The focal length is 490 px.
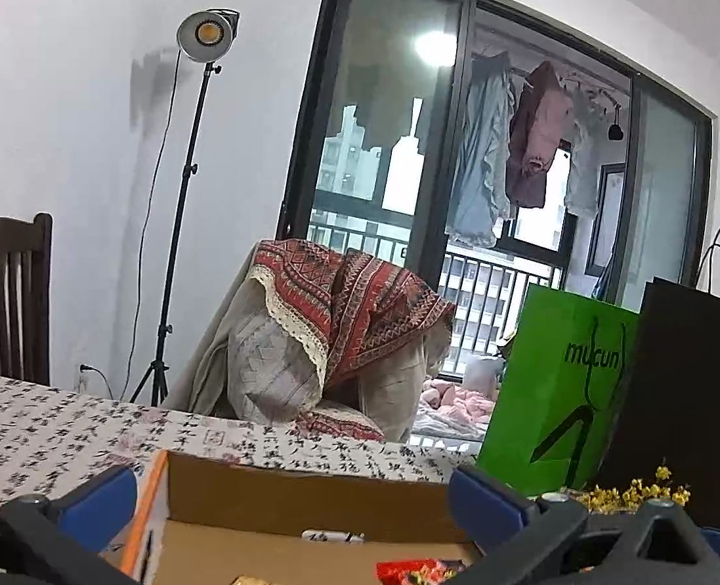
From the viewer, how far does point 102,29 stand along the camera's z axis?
43.21 inches

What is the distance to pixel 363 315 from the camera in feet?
3.766

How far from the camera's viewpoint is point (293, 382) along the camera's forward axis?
3.536 ft

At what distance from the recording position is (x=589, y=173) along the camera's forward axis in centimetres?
296.0

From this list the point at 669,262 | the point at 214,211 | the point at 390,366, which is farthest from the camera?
the point at 669,262

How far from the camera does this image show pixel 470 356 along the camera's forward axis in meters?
3.694

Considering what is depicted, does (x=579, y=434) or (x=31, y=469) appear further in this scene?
(x=579, y=434)

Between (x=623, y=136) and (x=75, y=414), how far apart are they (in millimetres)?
3373

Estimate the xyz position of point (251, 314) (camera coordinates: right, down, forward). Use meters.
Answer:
(-0.261, 0.052, 1.168)

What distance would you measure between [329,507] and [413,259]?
179.1cm

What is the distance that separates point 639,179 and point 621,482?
88.08 inches

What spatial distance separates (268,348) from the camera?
3.640 feet

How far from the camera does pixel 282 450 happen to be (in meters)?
0.588

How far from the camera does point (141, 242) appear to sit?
65.68 inches

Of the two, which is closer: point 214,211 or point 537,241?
point 214,211

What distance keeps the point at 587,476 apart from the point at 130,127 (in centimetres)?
169.2

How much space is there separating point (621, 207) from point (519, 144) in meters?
0.711

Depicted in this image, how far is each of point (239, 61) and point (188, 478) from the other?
5.744 ft

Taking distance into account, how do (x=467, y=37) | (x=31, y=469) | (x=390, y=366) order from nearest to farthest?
(x=31, y=469)
(x=390, y=366)
(x=467, y=37)

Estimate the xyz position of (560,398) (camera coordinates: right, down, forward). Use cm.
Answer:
(26.0, 12.8, 58.2)

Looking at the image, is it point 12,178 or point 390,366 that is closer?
point 12,178

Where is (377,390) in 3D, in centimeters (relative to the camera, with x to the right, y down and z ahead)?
(4.7, 25.9, 128.7)

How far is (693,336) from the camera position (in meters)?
0.581
